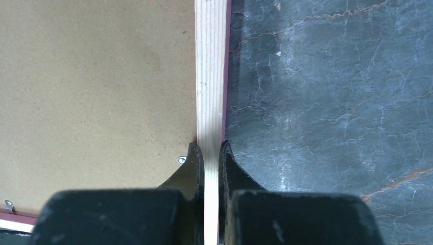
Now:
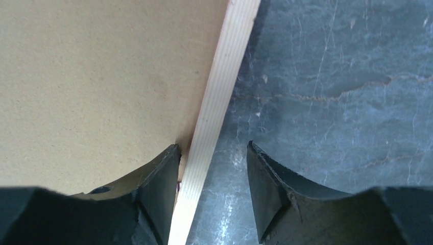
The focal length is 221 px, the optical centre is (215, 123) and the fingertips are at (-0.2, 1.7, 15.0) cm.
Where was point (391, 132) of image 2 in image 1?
out of view
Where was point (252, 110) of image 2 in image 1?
[270, 50]
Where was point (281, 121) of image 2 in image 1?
[309, 55]
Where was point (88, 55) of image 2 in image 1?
[75, 42]
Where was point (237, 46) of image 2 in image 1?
out of view
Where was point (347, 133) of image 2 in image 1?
[406, 49]
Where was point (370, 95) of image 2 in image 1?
out of view
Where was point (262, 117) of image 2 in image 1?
[284, 56]
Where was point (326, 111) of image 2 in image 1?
[369, 26]
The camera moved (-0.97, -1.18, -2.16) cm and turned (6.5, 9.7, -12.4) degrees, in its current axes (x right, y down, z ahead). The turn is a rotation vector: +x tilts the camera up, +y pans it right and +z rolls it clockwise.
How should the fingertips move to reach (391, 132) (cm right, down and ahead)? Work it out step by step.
Same point in image 1: out of view, so can't triangulate
Estimated depth ~ 14.9 cm
Right of the camera ~ 12.0 cm
Down from the camera ~ 0.7 cm
Offset = (right, down, depth) - fingertips = (12.0, 0.7, 14.9) - (-0.2, 1.7, 15.0) = (12.2, -1.0, -0.1) cm
Between the fingers? no
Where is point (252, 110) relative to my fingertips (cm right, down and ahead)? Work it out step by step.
Same point in image 1: (270, 50)
Lens distortion: small
With the camera's turn undone = (270, 50) rotated by (-6.5, -9.7, 12.4) degrees = (242, 87)
Parallax in y = 87 - 110 = -23 px
Pixels from centre = 87 - 123 = -36 px
Depth = (focal length * move down - pixels from centre * move ahead) / parallax = (221 * (-1.18) - (-36) * (-2.16)) / (-23) = (-260.78 - 77.76) / (-23) = -338.54 / (-23) = 14.7 cm
Right of the camera = (x - centre x) * depth / focal length = (252 - 215) * 14.7 / 221 = 2.5 cm
Down from the camera = (y - centre y) * depth / focal length = (110 - 123) * 14.7 / 221 = -0.9 cm
Offset = (right, down, depth) - fingertips = (2.5, -0.9, 14.7) - (-0.2, 1.7, 15.0) = (2.7, -2.6, -0.3) cm
Between the fingers? no
